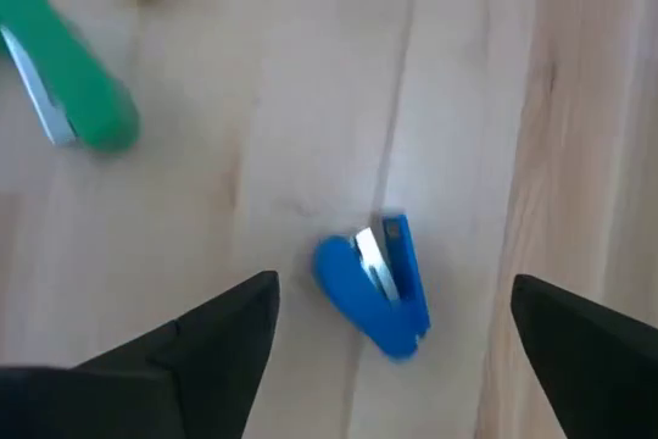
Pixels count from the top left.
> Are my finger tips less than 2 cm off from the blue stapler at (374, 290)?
yes
